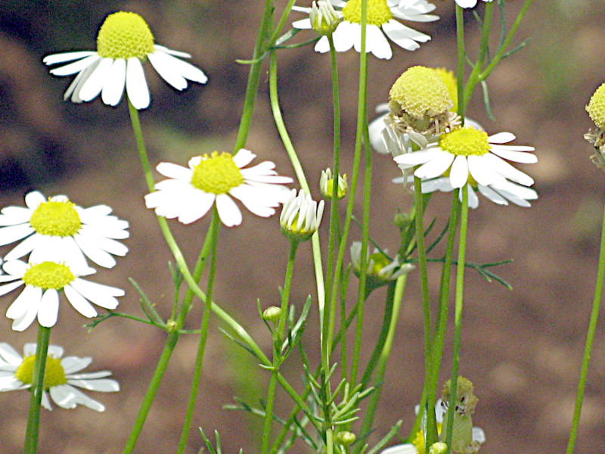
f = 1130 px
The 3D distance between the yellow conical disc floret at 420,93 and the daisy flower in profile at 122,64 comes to 4.7 centimetres.
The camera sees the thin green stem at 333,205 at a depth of 14.4 centimetres.
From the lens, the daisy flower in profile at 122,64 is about 16.2 centimetres away.
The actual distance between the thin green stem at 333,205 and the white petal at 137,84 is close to 3.5 centimetres.
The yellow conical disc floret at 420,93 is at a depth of 13.8 centimetres.
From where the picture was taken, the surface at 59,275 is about 15.0 centimetres away.
